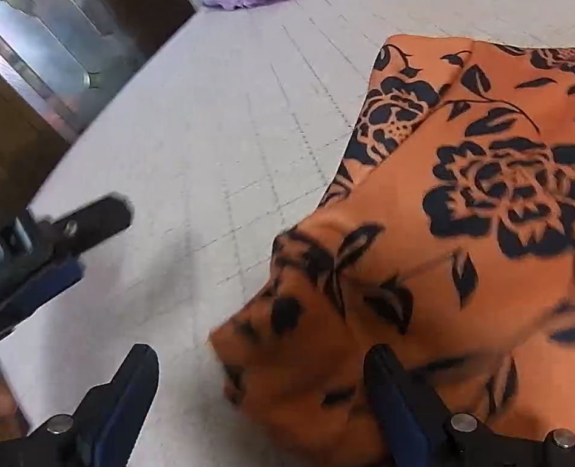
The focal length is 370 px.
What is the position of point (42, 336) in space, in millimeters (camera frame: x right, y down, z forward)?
(-219, 94, 273)

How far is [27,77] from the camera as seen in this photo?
0.678 m

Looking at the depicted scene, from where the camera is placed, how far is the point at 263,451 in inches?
6.16

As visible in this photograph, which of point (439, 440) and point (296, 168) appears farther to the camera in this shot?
point (296, 168)

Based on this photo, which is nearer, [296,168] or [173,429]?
[173,429]

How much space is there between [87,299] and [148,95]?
1.100 feet

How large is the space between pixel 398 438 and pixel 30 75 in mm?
985

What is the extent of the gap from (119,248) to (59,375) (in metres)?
0.119

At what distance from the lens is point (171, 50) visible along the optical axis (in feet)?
1.895

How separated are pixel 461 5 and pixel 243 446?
1.439 feet

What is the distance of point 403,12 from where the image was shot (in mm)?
344

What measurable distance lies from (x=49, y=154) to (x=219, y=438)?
87.8cm

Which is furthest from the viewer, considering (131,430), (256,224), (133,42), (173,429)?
(133,42)

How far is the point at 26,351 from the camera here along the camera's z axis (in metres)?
0.271

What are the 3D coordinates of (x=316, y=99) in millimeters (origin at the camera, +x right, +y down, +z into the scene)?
(26, -114, 302)

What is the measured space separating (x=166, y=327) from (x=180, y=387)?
0.044 meters

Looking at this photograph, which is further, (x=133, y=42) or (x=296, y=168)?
(x=133, y=42)

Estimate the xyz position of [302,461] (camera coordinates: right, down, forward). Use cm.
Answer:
(0.9, 10.4, 14.7)

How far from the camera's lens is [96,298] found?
10.60 inches

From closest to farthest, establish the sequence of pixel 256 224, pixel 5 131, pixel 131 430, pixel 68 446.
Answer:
pixel 68 446 < pixel 131 430 < pixel 256 224 < pixel 5 131

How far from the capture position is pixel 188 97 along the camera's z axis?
0.413 m

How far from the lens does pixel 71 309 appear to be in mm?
276

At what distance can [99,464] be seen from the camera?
0.062 metres
